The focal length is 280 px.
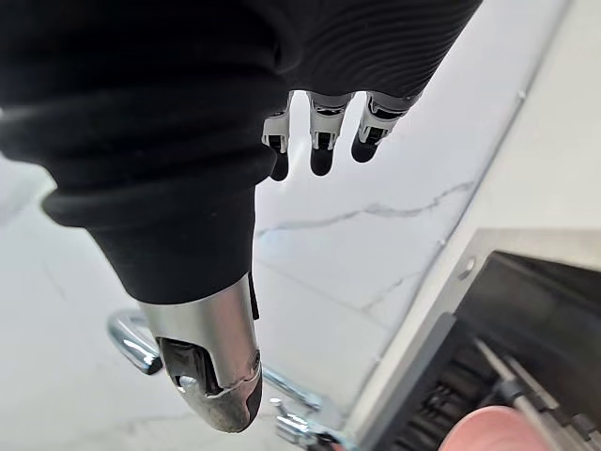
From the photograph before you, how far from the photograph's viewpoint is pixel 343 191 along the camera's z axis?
0.474 m

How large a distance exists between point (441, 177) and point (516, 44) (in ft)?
0.687

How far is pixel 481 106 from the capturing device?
0.417 meters

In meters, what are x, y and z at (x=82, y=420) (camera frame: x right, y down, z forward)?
(-0.408, 0.357, 0.543)

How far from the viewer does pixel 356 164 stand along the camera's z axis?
46.6cm

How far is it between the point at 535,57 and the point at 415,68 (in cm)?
49.4

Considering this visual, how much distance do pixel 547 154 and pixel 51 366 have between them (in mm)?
848

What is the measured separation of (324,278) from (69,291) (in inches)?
19.44

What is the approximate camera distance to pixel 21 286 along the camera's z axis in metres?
0.569

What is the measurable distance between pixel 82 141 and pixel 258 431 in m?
0.619

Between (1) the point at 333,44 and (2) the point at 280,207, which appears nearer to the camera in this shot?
(1) the point at 333,44

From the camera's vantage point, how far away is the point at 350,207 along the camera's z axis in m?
0.472

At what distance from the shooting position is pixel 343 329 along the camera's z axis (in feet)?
1.588

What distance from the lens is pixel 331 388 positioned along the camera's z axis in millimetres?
493

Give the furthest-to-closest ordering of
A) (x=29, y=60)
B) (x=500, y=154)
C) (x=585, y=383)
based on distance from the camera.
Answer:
(x=500, y=154) → (x=585, y=383) → (x=29, y=60)

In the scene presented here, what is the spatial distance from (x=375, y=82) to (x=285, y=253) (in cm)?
43.1

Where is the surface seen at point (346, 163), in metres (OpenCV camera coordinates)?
(0.091, -0.122, 0.470)

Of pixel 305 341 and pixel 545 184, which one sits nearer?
pixel 545 184

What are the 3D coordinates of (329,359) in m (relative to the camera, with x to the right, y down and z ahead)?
(0.064, 0.214, 0.492)

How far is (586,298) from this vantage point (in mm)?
240

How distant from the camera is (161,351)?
0.258 feet

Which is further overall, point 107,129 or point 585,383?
point 585,383

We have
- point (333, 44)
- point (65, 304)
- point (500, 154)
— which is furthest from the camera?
point (65, 304)
